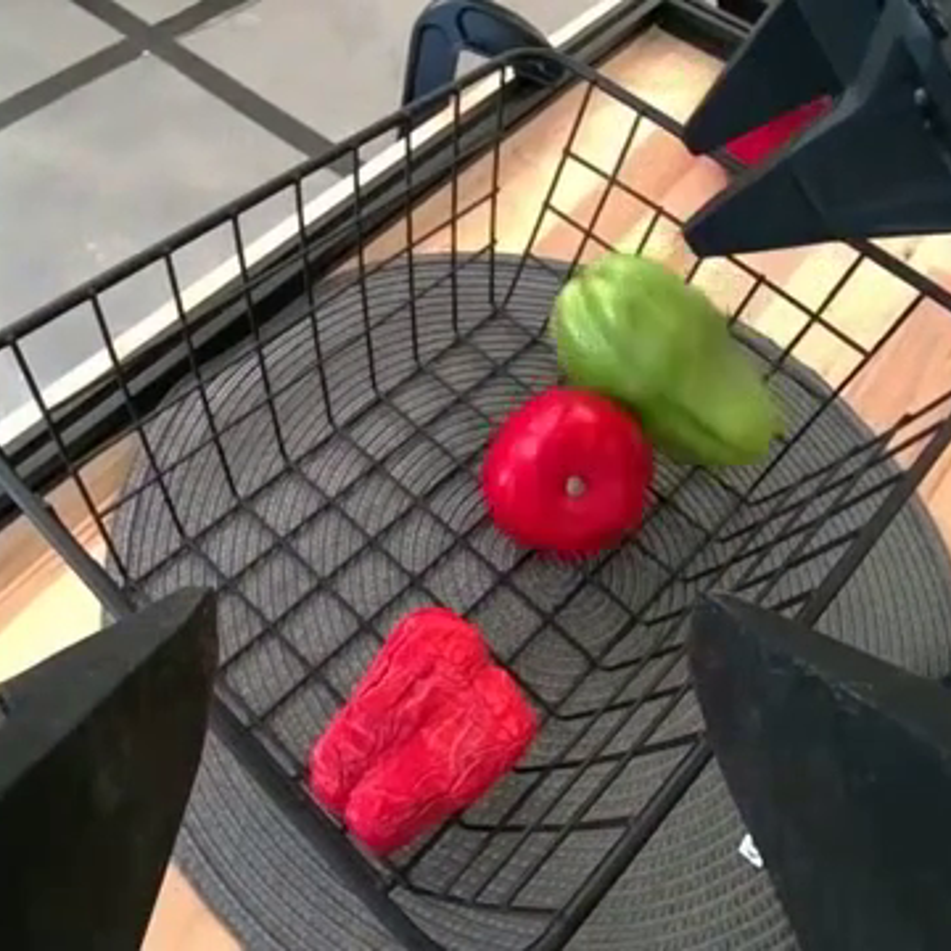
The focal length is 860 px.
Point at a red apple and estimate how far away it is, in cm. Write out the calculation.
Pixel: (569, 474)
Opposite edges: (483, 454), (645, 492)
Span in the image = √((645 − 483)² + (492 − 454)²) = 166 px
True span ≈ 6.5 cm
Distance = focal length × true span / span in the image = 860 × 6.5 / 166 = 33.7 cm
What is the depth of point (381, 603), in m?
0.348
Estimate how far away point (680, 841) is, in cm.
31.1
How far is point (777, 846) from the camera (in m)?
0.088
